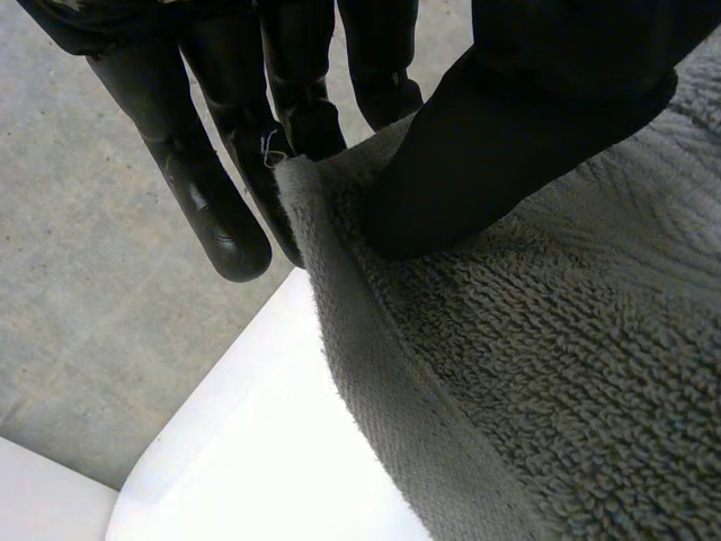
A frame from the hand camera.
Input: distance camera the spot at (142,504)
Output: I'd estimate 0.40 m.
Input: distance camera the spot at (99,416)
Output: I'd estimate 0.49 m.
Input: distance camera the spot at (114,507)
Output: I'd estimate 0.46 m.
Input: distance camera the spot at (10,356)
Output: I'd estimate 0.45 m.
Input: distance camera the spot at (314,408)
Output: I'd estimate 0.26 m.
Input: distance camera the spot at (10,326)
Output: I'd estimate 0.45 m.
